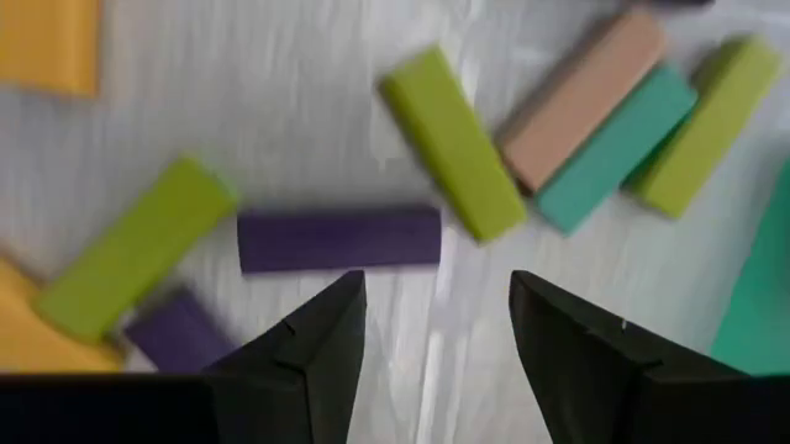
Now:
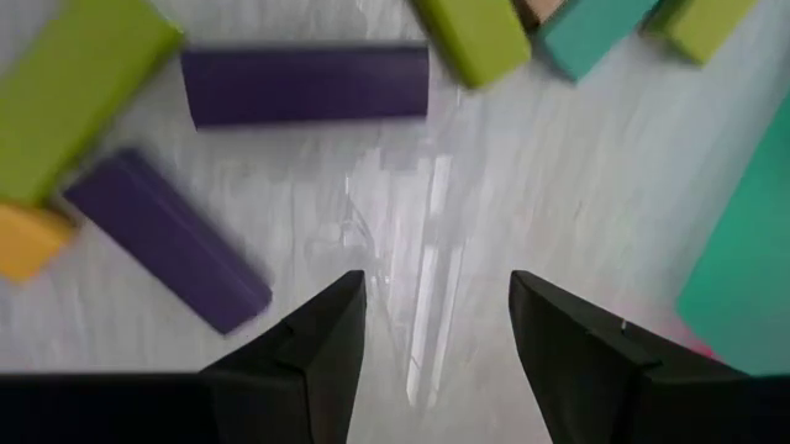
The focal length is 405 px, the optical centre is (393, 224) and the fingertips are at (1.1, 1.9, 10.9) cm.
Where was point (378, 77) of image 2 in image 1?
[399, 232]
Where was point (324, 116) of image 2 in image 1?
[352, 263]
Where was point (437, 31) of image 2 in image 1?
[452, 200]
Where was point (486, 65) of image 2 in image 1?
[488, 223]
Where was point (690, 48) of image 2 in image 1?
[664, 205]
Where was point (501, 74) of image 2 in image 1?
[503, 230]
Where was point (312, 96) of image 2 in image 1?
[343, 252]
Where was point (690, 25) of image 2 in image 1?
[661, 187]
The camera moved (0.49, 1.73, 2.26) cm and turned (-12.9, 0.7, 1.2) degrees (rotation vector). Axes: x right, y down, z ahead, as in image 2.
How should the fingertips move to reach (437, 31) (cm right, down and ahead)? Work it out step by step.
Match in image 1: (452, 200)
Lens distortion: small
Without the rotation = (452, 200) rotated by (12.9, -0.7, -1.2) degrees = (448, 105)
Disparity in y = 105 - 31 = 74 px
Pixels from centre = 105 - 224 = -119 px
Depth = (focal length · move down - pixels from centre · move ahead) / disparity = (405 · 1.73 - (-119) · 2.26) / 74 = (700.65 - (-268.94)) / 74 = 969.59 / 74 = 13.1 cm
Right of the camera = (x - centre x) · depth / focal length = (437 - 393) · 13.1 / 405 = 1.4 cm
Down from the camera = (y - centre y) · depth / focal length = (31 - 224) · 13.1 / 405 = -6.2 cm
From the fingertips = (right, down, depth) - fingertips = (1.4, -6.2, 13.1) - (1.1, 1.9, 10.9) = (0.3, -8.1, 2.2) cm
If I closed now, would that point be between the fingertips? no
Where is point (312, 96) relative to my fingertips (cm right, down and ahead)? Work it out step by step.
Match in image 1: (343, 252)
Lens distortion: small
Without the rotation = (343, 252) rotated by (12.9, -0.7, -1.2) degrees = (337, 161)
Disparity in y = 161 - 96 = 65 px
Pixels from centre = 161 - 224 = -63 px
Depth = (focal length · move down - pixels from centre · move ahead) / disparity = (405 · 1.73 - (-63) · 2.26) / 65 = (700.65 - (-142.38)) / 65 = 843.03 / 65 = 13.0 cm
Right of the camera = (x - centre x) · depth / focal length = (312 - 393) · 13.0 / 405 = -2.6 cm
Down from the camera = (y - centre y) · depth / focal length = (96 - 224) · 13.0 / 405 = -4.1 cm
From the fingertips = (right, down, depth) - fingertips = (-2.6, -4.1, 13.0) - (1.1, 1.9, 10.9) = (-3.7, -6.0, 2.1) cm
If I closed now, would that point be between the fingertips? no
